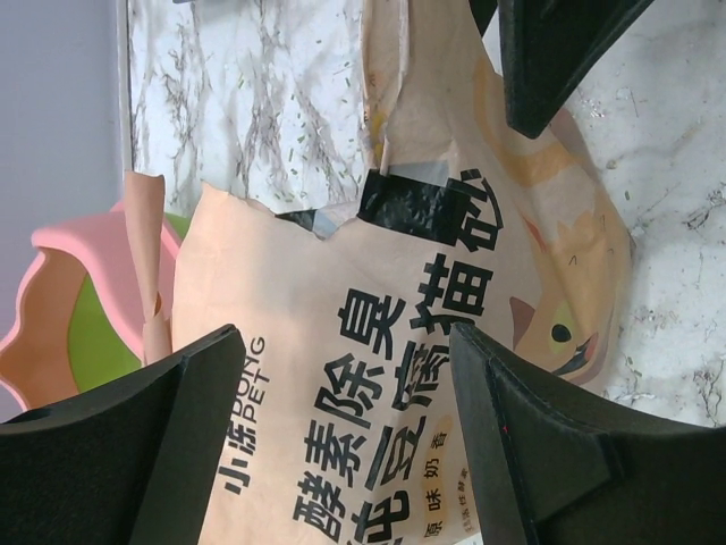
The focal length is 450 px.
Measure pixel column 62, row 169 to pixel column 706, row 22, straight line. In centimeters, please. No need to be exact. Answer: About 62 centimeters, straight-line.
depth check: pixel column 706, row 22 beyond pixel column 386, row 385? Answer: Yes.
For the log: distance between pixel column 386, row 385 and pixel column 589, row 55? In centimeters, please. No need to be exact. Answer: That's roughly 12 centimeters.
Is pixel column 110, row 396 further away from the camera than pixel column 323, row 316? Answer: No.
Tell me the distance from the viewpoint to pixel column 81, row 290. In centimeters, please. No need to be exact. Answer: It's 49 centimeters away.
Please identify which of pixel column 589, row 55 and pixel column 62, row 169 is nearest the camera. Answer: Pretty sure it's pixel column 589, row 55.
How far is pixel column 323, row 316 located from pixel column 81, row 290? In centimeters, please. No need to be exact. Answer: Somewhere around 45 centimeters.
